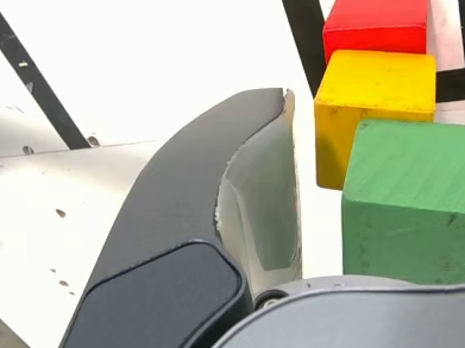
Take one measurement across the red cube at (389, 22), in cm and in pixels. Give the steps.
True size: about 4.0 cm
Edge pixels: (324, 29), (428, 18)
Apparent size = sqrt((428 - 324)^2 + (29 - 18)^2) = 105 px
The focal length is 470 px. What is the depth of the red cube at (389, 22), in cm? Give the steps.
Distance from the camera = focal length * true size / apparent size = 470 * 4.0 / 105 = 17.9 cm
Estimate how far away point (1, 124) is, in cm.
33.3
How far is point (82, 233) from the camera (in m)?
0.394
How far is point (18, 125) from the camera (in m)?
0.330
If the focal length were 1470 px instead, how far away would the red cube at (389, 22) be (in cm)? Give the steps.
Distance from the camera = focal length * true size / apparent size = 1470 * 4.0 / 105 = 56.0 cm
